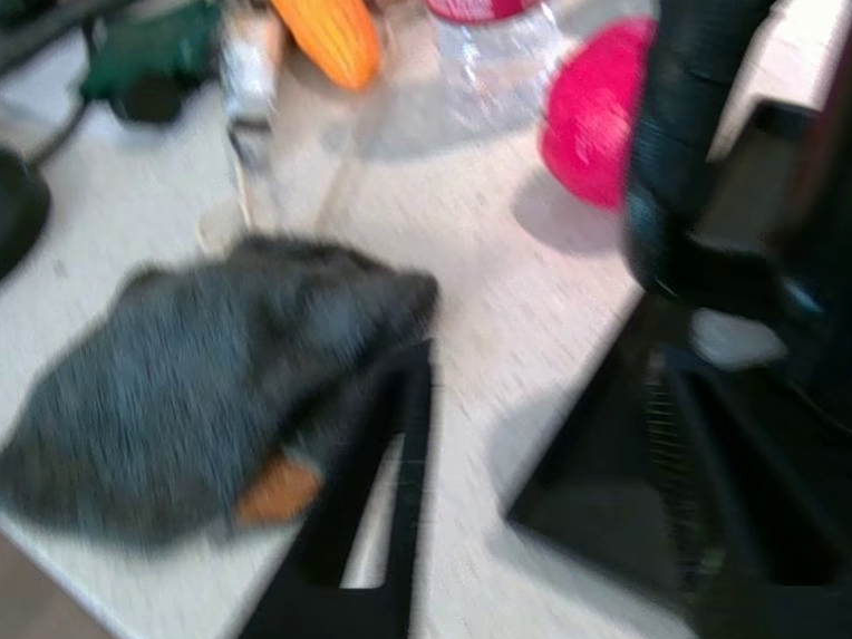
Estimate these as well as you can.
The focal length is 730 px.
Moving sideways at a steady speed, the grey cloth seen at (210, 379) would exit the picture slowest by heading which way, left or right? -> Right
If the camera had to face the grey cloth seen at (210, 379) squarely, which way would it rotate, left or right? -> Left
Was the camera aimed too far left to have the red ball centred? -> Yes
